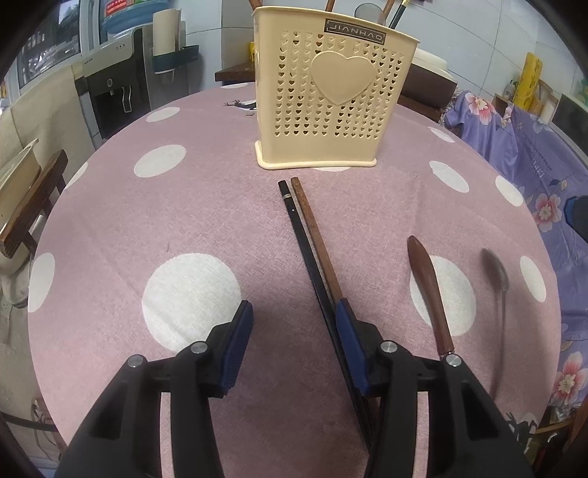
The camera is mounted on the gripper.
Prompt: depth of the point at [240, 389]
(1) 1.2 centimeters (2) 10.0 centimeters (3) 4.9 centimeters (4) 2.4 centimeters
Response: (2) 10.0 centimeters

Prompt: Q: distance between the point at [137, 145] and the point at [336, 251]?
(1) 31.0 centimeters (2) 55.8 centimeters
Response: (1) 31.0 centimeters

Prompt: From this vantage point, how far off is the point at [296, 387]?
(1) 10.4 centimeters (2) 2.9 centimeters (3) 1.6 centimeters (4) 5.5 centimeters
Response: (1) 10.4 centimeters

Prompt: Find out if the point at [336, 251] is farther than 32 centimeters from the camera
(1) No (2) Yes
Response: (1) No

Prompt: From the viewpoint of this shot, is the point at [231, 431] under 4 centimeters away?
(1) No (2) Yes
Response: (1) No

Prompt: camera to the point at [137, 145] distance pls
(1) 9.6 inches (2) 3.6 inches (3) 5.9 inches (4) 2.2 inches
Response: (1) 9.6 inches

